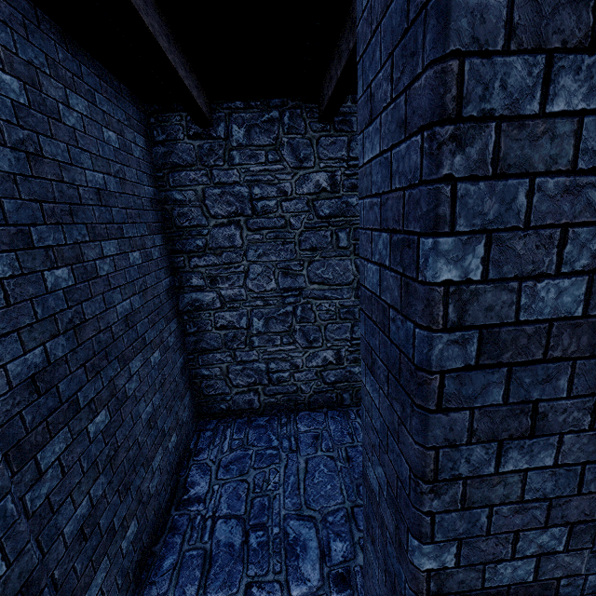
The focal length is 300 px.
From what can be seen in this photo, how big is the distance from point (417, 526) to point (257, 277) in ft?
15.4

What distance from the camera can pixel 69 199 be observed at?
2.86 metres

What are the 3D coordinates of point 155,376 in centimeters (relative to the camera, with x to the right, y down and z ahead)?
(-211, 117, 443)

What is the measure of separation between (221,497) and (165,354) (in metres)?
2.37

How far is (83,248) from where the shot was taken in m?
3.01

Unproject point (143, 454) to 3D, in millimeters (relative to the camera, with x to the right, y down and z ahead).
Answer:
(-2009, 2046, 3885)

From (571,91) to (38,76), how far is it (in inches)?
148

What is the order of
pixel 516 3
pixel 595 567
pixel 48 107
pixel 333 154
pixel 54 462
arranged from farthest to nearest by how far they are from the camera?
pixel 333 154 → pixel 48 107 → pixel 54 462 → pixel 595 567 → pixel 516 3

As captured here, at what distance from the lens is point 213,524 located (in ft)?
13.6

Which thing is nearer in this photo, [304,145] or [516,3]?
[516,3]

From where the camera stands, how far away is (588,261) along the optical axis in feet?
3.82

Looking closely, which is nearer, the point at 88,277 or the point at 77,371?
the point at 77,371

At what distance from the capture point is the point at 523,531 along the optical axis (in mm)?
1505

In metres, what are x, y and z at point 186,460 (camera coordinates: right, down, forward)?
(-1.99, 2.91, 5.33)

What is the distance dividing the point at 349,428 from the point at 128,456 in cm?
388

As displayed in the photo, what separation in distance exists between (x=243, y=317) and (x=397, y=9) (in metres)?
5.13

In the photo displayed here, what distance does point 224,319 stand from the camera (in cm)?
585

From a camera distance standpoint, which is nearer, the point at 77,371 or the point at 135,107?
the point at 77,371

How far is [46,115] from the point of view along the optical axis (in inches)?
104

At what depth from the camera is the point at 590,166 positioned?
1.07 m

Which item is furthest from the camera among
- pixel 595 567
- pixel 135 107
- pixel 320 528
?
pixel 135 107

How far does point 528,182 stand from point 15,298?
3.14m

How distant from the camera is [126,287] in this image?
379 cm
